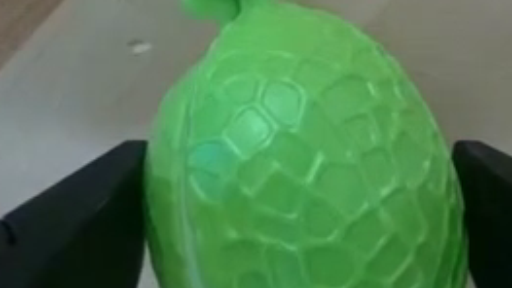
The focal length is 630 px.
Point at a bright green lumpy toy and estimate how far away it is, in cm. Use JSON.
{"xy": [310, 250], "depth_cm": 8.4}
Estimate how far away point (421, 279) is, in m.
0.088
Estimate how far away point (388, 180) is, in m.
0.088
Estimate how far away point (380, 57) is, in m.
0.102
